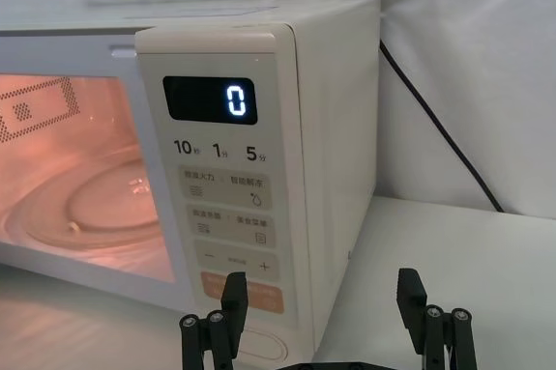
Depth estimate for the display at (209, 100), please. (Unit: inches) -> The depth is 7.6 in.
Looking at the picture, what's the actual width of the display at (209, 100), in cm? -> Around 2.3 cm, I'd say.
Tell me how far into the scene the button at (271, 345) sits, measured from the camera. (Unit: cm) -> The button at (271, 345) sits about 26.1 cm away.
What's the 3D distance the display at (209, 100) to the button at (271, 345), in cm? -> Roughly 17.4 cm.
